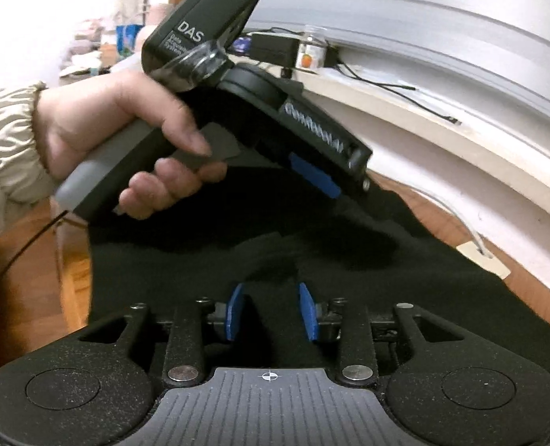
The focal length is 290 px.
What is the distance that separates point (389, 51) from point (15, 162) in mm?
504

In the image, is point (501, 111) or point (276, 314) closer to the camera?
point (276, 314)

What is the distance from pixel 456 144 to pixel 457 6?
0.781 ft

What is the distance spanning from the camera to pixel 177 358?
2.48 inches

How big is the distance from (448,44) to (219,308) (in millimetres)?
455

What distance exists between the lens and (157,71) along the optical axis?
150 millimetres

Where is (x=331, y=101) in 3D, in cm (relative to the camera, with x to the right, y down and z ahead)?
(9.2, -19.7, 44.9)

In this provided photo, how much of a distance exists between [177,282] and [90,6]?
1.85 meters

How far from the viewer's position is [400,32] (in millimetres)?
372

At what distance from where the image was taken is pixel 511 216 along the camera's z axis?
0.27 meters

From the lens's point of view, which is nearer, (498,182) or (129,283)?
(129,283)

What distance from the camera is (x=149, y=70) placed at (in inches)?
6.05

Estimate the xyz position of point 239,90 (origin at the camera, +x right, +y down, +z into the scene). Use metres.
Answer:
(-0.017, -0.065, 0.135)

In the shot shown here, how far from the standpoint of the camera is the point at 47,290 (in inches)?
40.97

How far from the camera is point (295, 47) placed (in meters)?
0.44

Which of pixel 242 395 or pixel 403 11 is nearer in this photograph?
pixel 242 395

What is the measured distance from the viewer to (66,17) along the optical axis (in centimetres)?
104.0

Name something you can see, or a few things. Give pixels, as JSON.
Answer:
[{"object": "black garment", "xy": [404, 288]}]
